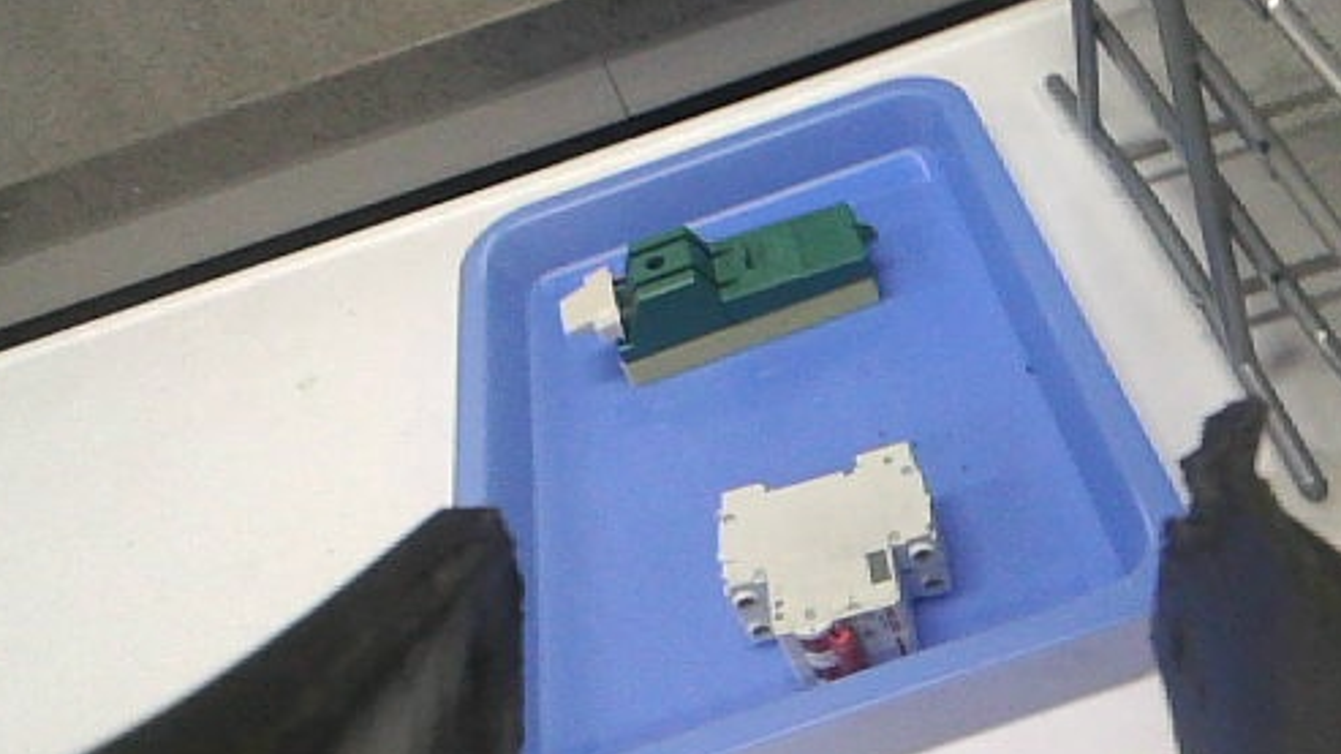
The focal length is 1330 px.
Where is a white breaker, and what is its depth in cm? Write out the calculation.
Position in the image: (825, 559)
Edges: (730, 599), (939, 540)
Apparent size = √((939 - 730)² + (599 - 540)²) = 217 px
Real size ≈ 7.5 cm
Depth = focal length × real size / apparent size = 1330 × 7.5 / 217 = 46.0 cm
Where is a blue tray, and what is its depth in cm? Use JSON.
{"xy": [977, 363], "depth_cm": 55.7}
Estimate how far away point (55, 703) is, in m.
0.560
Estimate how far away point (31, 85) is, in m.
0.776
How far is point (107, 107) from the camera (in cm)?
73.0
